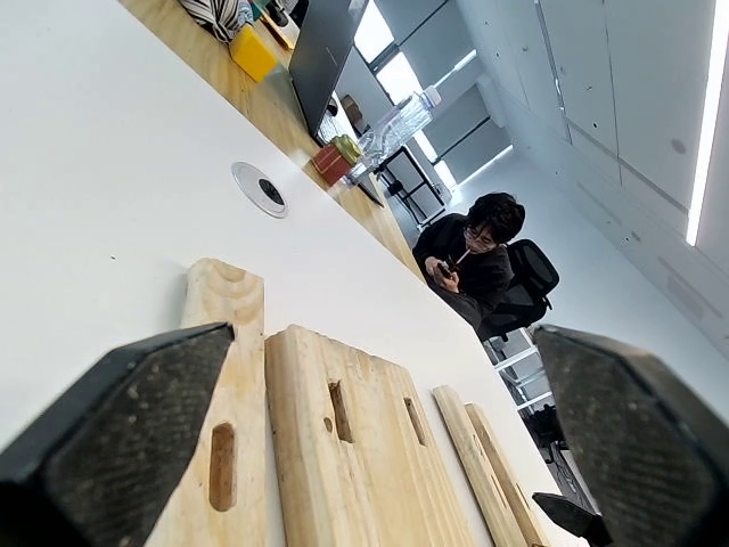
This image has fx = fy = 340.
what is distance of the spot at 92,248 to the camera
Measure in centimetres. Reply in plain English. The spot at 92,248 lies at roughly 16.1 centimetres from the camera.
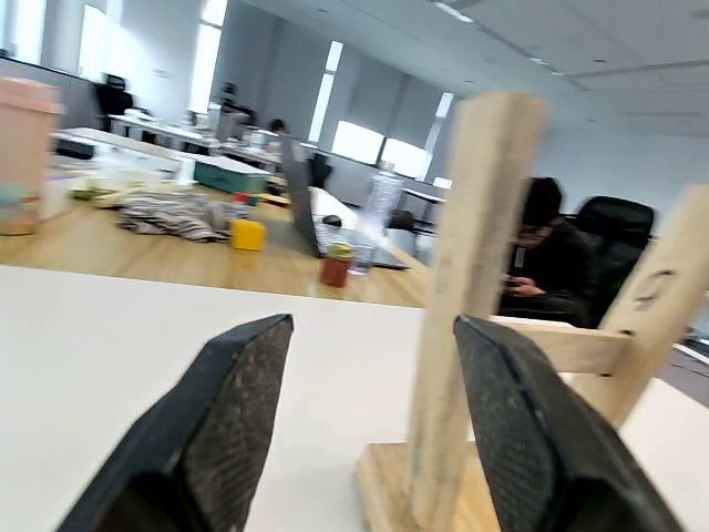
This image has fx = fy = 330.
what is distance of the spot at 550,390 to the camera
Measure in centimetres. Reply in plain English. The spot at 550,390 lies at roughly 6.1 centimetres from the camera.
